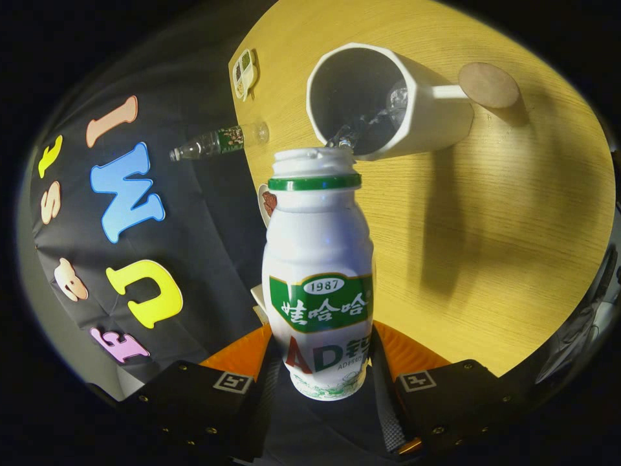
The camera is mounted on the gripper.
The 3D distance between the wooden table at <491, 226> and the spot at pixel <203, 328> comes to 972 millimeters.
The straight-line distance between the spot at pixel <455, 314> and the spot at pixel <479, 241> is 126 millimeters.
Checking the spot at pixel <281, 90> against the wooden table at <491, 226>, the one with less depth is the wooden table at <491, 226>.
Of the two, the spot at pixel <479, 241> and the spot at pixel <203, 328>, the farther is the spot at pixel <203, 328>.
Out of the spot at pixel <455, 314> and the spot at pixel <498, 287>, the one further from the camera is the spot at pixel <455, 314>.
